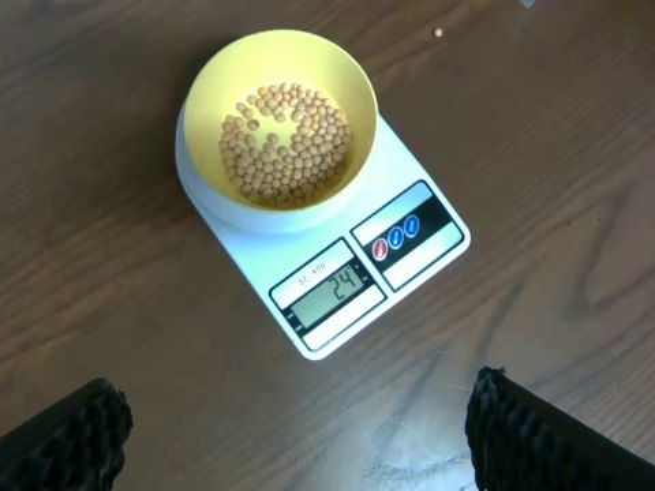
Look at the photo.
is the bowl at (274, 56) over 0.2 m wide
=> No.
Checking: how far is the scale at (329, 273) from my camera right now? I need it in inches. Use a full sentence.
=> The depth of the scale at (329, 273) is 12.5 in.
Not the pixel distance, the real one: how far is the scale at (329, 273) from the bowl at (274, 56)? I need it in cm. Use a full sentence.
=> The 3D distance between the scale at (329, 273) and the bowl at (274, 56) comes to 15.2 cm.
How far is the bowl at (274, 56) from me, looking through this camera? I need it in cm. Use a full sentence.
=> The distance from the camera to the bowl at (274, 56) is 29.5 cm.
